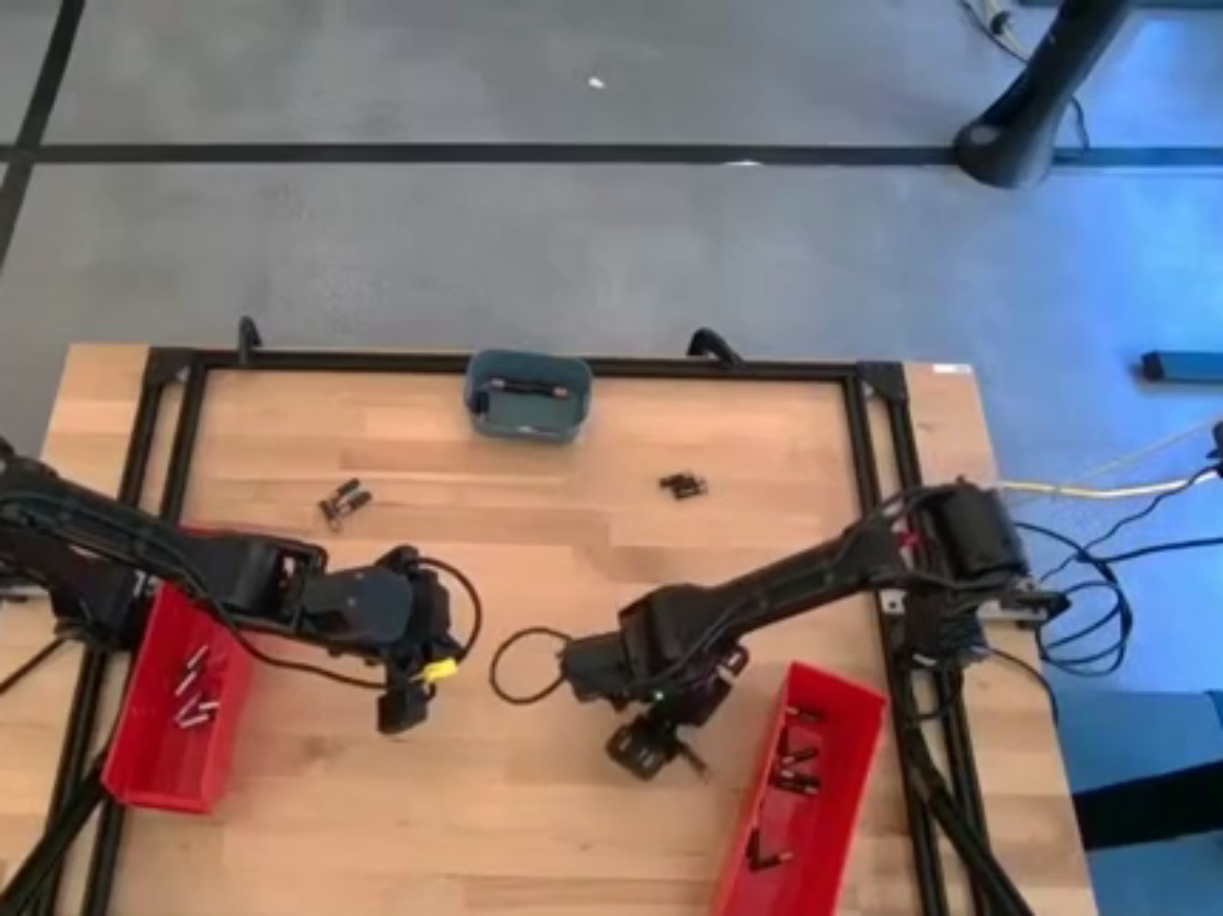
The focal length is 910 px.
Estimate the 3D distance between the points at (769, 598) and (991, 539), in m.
0.169
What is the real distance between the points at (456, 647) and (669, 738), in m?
0.235
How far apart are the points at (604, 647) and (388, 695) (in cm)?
20.5
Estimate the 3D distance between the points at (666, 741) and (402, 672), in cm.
28.0
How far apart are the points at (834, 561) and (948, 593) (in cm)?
8.4
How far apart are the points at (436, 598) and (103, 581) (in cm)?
35.4
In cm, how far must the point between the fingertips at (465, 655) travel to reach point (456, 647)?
2.0
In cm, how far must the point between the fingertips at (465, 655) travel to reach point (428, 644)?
7.4
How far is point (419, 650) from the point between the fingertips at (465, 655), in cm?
8.2
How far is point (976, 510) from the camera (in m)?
0.693
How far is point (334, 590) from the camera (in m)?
0.722
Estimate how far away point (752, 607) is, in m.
0.745
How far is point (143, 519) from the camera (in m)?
0.721
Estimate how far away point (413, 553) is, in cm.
89.6
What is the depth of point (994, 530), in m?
0.686
